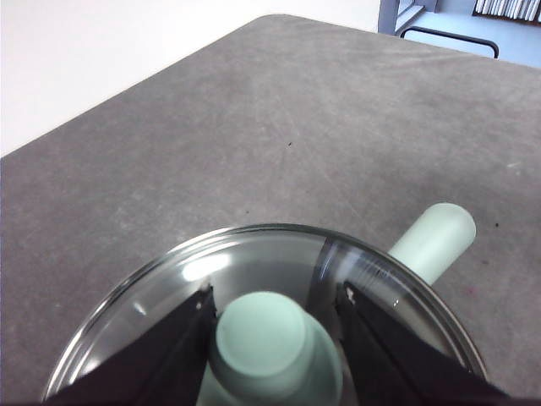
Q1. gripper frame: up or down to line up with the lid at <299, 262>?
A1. down

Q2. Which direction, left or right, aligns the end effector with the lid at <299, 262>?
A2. right

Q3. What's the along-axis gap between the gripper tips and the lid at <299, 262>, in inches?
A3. 2.4

